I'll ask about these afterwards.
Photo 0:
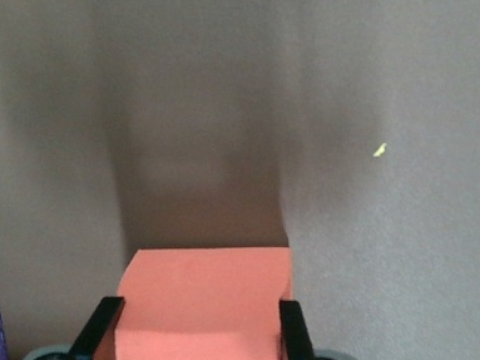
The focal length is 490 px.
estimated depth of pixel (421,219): 7.3 inches
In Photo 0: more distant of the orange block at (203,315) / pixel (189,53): pixel (189,53)
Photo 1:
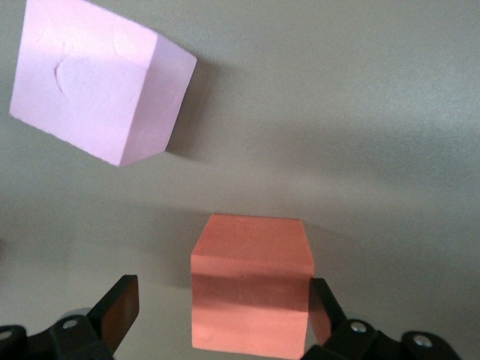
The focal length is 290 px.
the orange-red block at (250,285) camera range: 5.8 inches
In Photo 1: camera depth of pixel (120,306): 5.1 inches
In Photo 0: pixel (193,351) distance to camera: 5.5 inches
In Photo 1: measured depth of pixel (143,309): 9.1 inches
